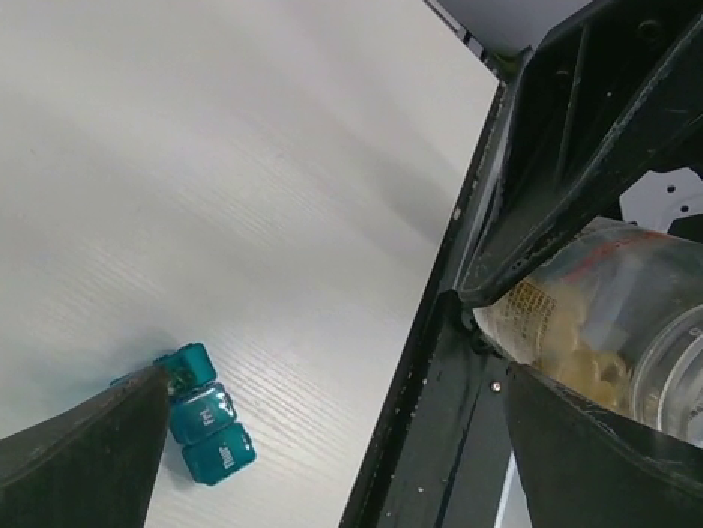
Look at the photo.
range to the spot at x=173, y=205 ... 42.4cm
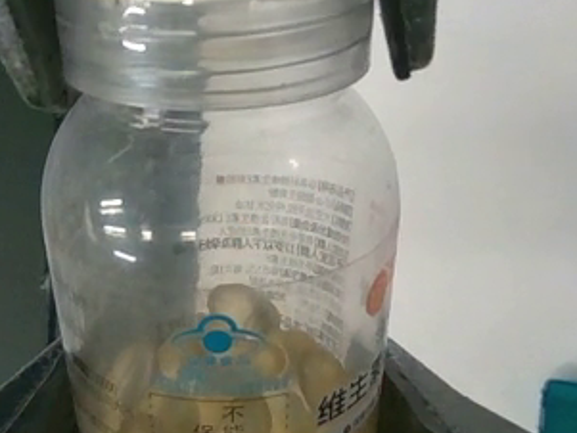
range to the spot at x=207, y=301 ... 9.3cm
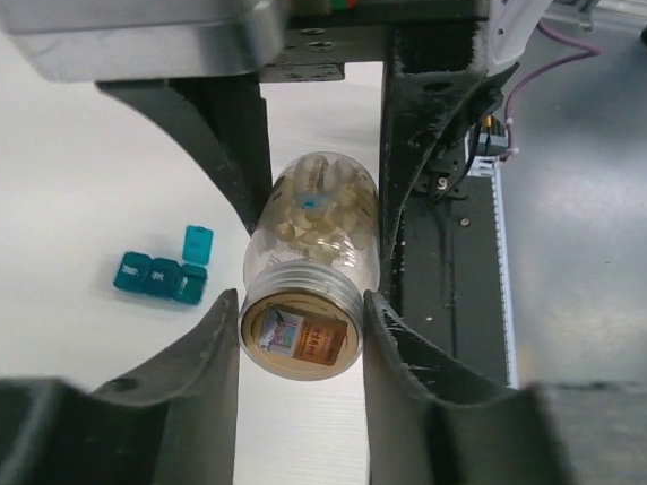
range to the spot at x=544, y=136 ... 61.0cm
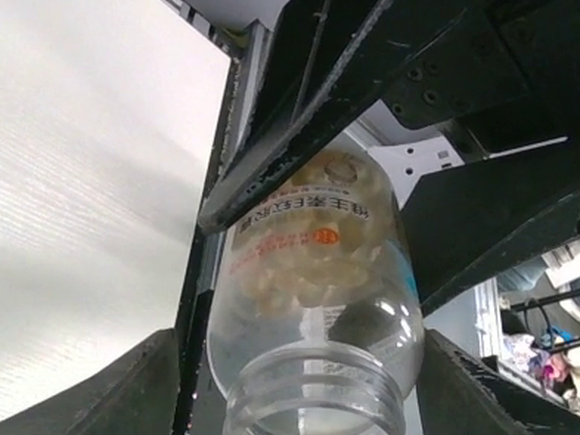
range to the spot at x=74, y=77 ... 50.3cm
